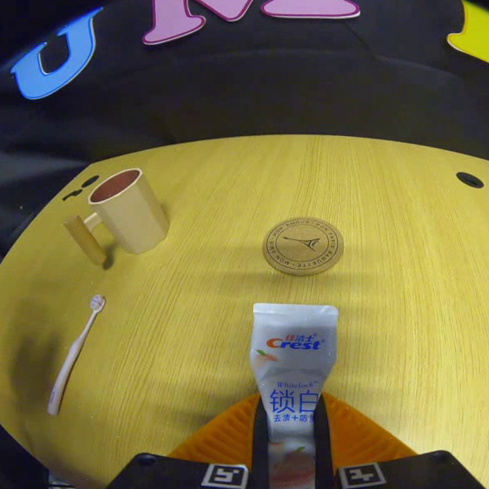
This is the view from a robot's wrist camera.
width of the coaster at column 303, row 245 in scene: 0.098 m
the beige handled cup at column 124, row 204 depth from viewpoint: 0.264 m
